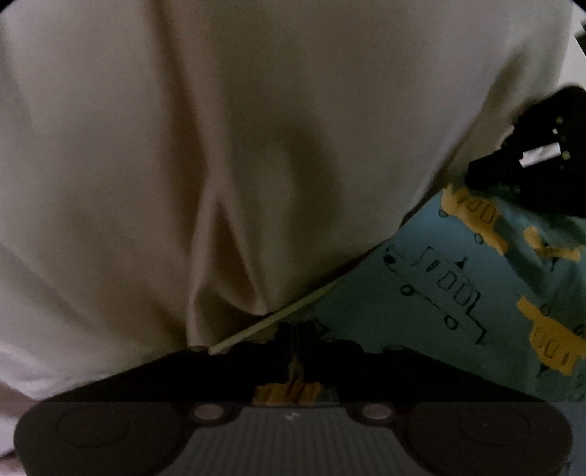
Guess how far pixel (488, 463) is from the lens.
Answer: I'd estimate 3.3 cm.
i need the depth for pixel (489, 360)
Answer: About 12.8 cm.
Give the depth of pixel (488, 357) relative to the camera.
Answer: Depth: 12.9 cm.
